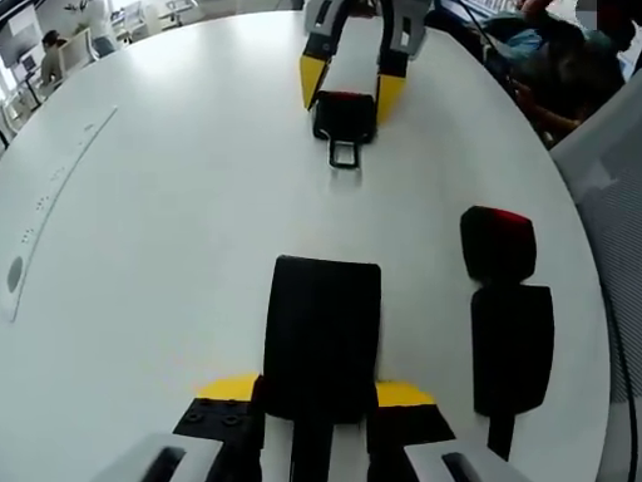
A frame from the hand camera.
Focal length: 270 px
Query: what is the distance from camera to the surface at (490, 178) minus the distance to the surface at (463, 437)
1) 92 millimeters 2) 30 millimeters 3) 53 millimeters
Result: 1)
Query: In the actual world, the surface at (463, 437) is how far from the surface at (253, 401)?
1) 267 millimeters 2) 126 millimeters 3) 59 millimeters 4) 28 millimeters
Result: 2)
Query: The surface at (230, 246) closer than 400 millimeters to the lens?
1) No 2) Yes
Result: 2)
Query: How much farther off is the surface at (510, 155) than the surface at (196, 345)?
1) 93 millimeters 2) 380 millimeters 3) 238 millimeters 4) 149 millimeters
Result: 1)
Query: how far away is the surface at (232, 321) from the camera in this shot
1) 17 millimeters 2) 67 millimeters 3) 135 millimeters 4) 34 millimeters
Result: 3)
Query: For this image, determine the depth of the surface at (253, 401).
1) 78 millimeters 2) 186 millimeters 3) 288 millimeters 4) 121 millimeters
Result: 1)
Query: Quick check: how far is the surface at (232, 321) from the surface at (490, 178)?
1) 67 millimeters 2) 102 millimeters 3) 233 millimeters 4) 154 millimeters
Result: 3)
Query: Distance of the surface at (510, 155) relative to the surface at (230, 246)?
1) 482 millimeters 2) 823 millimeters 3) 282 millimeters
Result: 3)
